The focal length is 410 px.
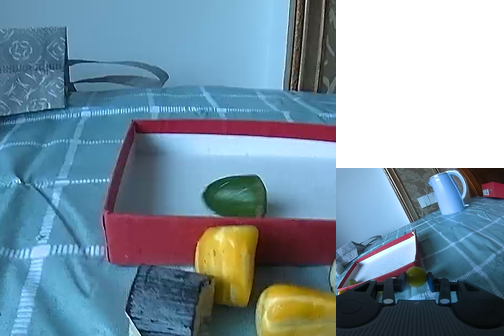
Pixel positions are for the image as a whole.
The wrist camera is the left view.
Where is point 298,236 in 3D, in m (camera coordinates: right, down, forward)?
(0.073, 0.037, 0.217)

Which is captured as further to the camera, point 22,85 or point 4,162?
point 22,85

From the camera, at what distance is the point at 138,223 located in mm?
217

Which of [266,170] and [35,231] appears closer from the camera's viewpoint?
[35,231]

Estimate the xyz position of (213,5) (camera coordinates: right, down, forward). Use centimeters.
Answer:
(8.4, -33.1, 77.4)

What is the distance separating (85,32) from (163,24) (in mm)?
153

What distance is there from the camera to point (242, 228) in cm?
18.7

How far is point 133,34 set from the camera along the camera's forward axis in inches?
30.85

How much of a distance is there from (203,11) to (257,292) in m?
0.687

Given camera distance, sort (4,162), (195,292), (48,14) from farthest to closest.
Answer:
(48,14)
(4,162)
(195,292)

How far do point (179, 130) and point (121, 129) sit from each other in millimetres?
109

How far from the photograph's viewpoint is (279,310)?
0.541 ft

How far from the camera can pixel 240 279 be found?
180 mm

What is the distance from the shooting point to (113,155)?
0.403 m

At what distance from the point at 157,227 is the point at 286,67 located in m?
0.666

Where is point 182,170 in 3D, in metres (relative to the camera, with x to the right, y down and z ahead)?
(0.012, 0.002, 0.356)

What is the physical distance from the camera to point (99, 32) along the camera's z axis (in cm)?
77.5

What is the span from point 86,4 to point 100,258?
65.0cm

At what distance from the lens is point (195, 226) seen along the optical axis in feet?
0.706

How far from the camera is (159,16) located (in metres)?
0.775

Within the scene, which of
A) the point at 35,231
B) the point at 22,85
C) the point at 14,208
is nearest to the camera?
the point at 35,231

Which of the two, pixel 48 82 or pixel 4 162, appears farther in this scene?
pixel 48 82

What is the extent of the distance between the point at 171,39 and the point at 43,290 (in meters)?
0.671
